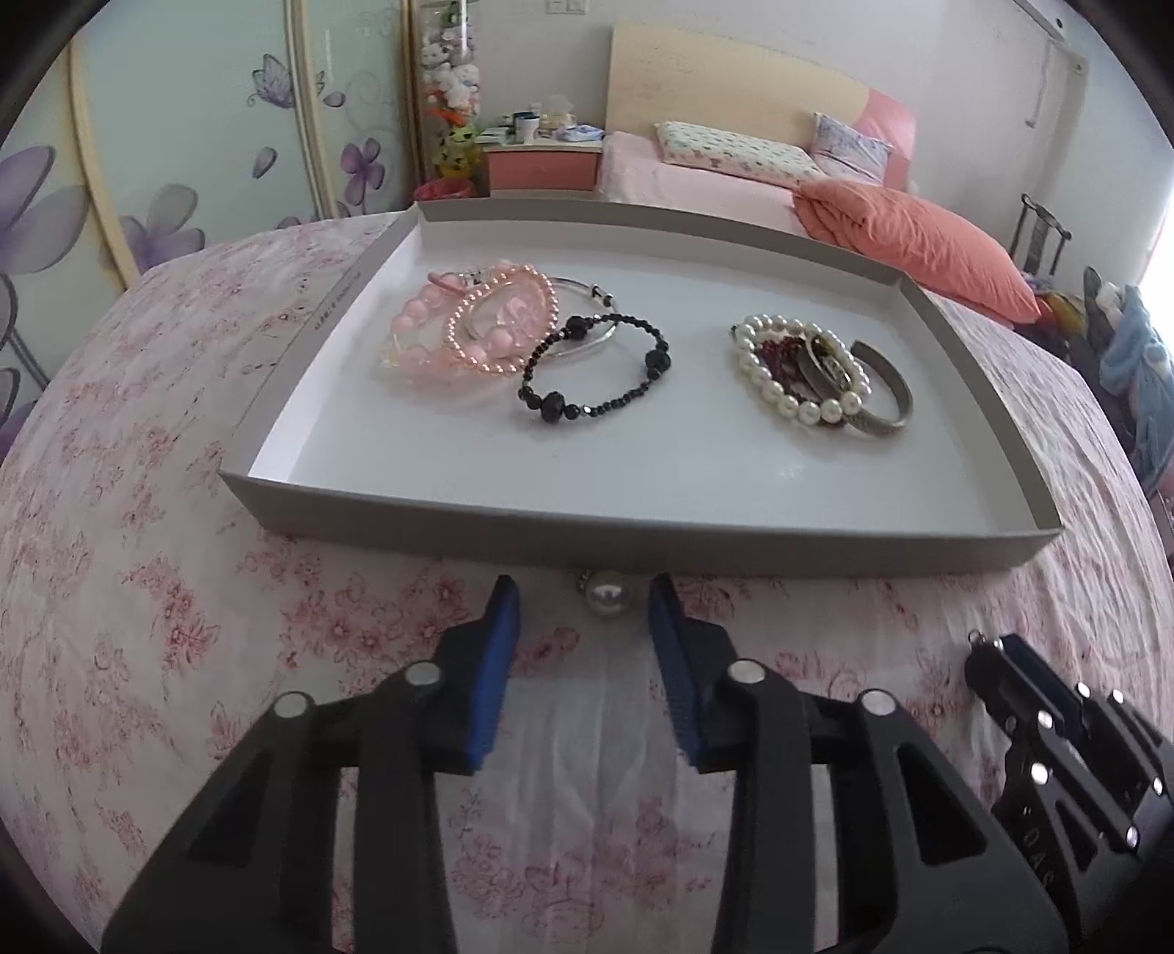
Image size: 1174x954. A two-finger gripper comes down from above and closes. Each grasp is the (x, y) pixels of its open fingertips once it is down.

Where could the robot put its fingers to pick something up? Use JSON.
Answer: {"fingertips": [[727, 396], [869, 375]]}

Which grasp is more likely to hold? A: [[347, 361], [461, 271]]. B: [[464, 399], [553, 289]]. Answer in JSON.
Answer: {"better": "B", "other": "slips"}

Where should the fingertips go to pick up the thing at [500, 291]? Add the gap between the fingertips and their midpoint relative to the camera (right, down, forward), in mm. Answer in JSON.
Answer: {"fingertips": [[446, 404], [566, 294]], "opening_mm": 89, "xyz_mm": [-30, -59, 185]}

